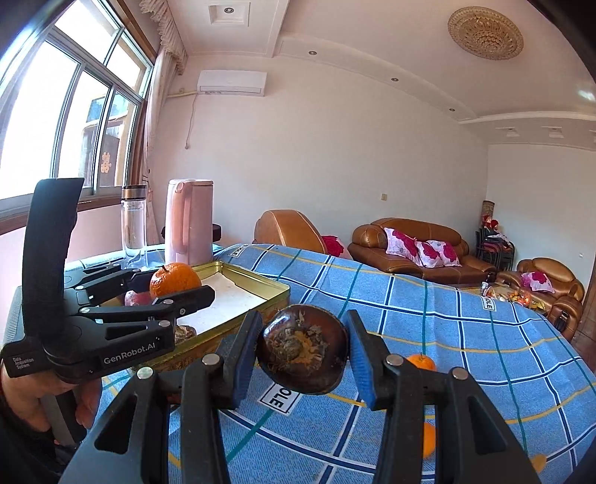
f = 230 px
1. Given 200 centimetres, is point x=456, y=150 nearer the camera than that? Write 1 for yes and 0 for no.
0
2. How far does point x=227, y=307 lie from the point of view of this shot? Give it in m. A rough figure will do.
0.38 metres from the camera.
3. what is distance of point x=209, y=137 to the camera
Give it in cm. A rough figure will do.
223 centimetres from the camera.
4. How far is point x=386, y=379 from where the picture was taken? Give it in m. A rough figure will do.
Close to 0.07 metres.
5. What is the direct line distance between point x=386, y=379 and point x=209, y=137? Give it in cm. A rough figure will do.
Around 280 centimetres, point to point.
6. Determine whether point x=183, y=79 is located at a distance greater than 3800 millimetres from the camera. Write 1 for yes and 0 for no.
0
